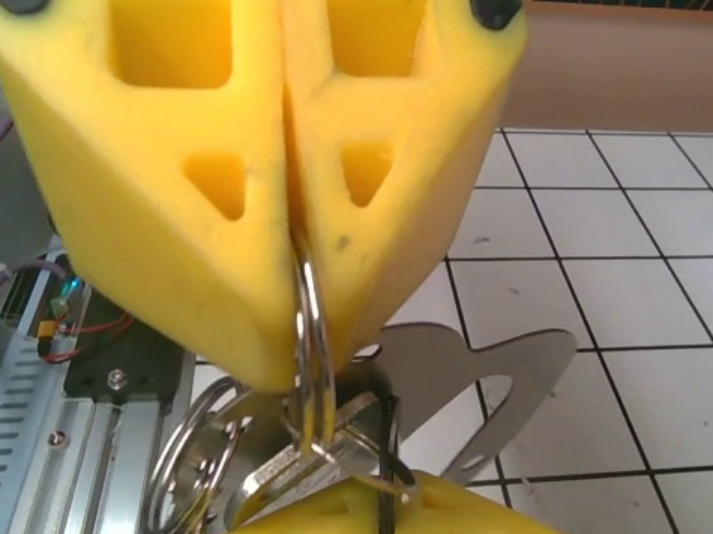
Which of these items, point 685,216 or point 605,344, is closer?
point 605,344

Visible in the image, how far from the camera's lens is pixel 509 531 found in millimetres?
69

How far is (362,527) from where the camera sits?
0.072m

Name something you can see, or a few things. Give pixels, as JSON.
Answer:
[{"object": "keys", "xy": [479, 374]}, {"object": "thin keyring", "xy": [308, 317]}]

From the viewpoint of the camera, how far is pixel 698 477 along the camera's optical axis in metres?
0.372

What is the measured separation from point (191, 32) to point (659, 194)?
626 millimetres

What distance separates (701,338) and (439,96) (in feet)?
1.595

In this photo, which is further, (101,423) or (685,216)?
(685,216)

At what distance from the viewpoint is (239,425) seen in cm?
9.8

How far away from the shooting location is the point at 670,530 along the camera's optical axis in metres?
0.347

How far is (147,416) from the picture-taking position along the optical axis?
15.12 inches

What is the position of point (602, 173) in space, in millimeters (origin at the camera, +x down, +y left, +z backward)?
(-97, -256, -611)

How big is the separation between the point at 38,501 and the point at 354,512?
0.338 meters

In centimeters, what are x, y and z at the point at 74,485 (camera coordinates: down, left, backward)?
(12.9, 16.7, -34.9)

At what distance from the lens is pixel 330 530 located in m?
0.071

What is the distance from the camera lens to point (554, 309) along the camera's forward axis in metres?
0.471

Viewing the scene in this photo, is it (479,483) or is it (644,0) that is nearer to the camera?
(479,483)

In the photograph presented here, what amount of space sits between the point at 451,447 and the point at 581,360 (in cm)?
13.0
